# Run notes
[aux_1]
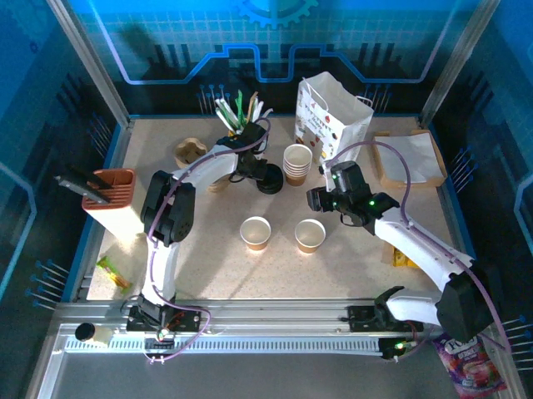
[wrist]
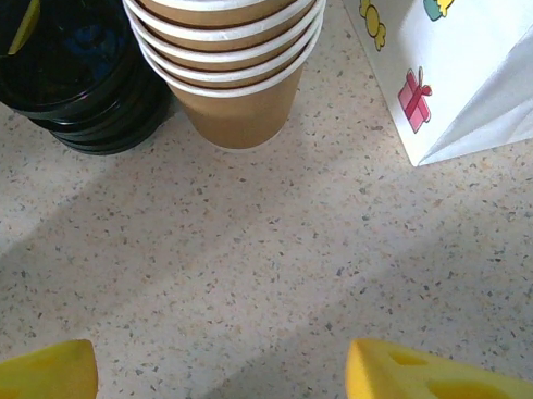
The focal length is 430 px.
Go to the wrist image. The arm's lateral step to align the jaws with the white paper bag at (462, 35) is 4.2 inches right.
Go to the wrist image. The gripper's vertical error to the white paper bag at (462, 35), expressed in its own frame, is 2.2 inches up.
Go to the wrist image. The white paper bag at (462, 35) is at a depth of 7.3 inches.
